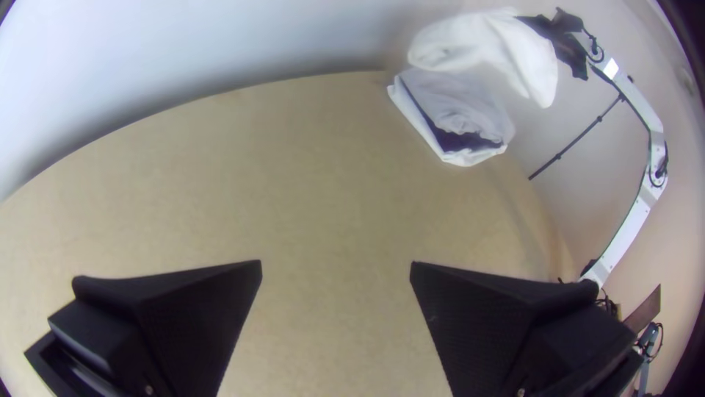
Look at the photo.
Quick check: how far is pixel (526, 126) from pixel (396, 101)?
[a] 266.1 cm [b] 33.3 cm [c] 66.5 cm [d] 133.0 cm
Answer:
d
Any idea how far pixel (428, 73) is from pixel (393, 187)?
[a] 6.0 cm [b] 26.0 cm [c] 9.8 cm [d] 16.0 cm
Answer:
b
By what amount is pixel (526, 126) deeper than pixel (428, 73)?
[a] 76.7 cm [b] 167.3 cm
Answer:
a
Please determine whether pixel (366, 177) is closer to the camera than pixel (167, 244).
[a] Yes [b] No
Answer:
b
